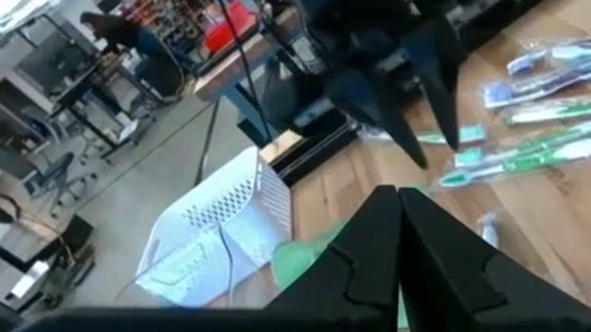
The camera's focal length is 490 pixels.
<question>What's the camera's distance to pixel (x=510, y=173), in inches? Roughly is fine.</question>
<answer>Pixel (x=510, y=173) sits about 18 inches away.</answer>
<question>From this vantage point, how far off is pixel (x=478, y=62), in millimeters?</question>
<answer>620 millimeters, roughly.</answer>
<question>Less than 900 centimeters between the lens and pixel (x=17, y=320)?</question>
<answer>yes</answer>
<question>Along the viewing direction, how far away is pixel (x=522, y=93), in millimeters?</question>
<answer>About 502 millimeters.</answer>
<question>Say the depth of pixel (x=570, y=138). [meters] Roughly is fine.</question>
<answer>That's 0.41 meters.</answer>
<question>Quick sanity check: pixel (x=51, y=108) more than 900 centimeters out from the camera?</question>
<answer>no</answer>
